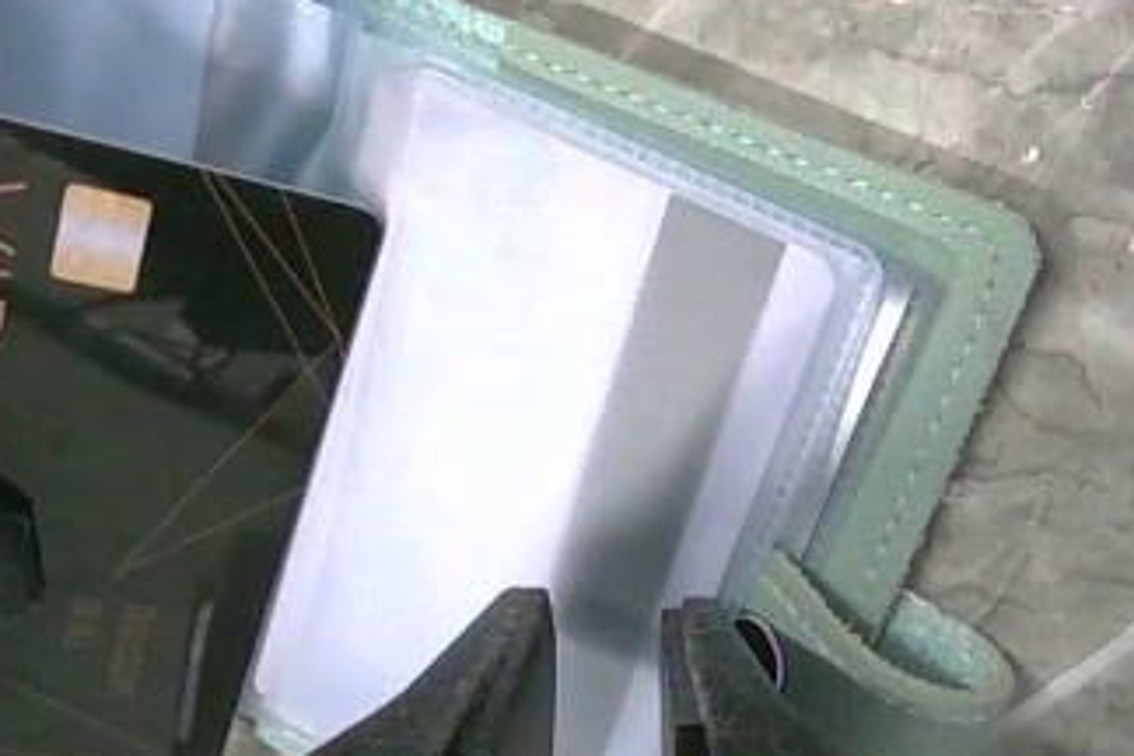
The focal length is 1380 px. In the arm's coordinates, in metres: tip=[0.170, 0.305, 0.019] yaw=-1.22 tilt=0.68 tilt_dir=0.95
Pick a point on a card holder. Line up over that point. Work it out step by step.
Card holder: at (684, 337)
Spot straight below the gripper: (665, 583)
Gap right in the picture: about 0.002 m
Gap up in the picture: about 0.029 m
Picture right, in the arm's axes = (cos(yaw), sin(yaw)) = (cos(-1.22), sin(-1.22)) = (0.344, -0.939)
Picture up, in the arm's axes = (-sin(yaw), cos(yaw)) = (0.939, 0.344)
Move = gap right * picture right + gap up * picture up = 0.002 * (0.344, -0.939) + 0.029 * (0.939, 0.344) = (0.028, 0.008) m
Goal = tip + move = (0.170, 0.305) + (0.028, 0.008) = (0.198, 0.313) m
Distance to move = sqrt(0.028^2 + 0.008^2) = 0.029 m
Lined up already (within 0.02 m)? 0.029 >= 0.02, so no
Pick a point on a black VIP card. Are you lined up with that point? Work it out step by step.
Black VIP card: at (99, 320)
Spot straight below the gripper: (665, 583)
Gap right in the picture: about -0.057 m
Gap up in the picture: about 0.030 m
Picture right, in the arm's axes = (cos(yaw), sin(yaw)) = (cos(-1.22), sin(-1.22)) = (0.344, -0.939)
Picture up, in the arm's axes = (-sin(yaw), cos(yaw)) = (0.939, 0.344)
Move = gap right * picture right + gap up * picture up = -0.057 * (0.344, -0.939) + 0.030 * (0.939, 0.344) = (0.009, 0.064) m
Goal = tip + move = (0.170, 0.305) + (0.009, 0.064) = (0.179, 0.369) m
Distance to move = sqrt(0.009^2 + 0.064^2) = 0.065 m
Lined up (within 0.02 m)? 0.065 >= 0.02, so no
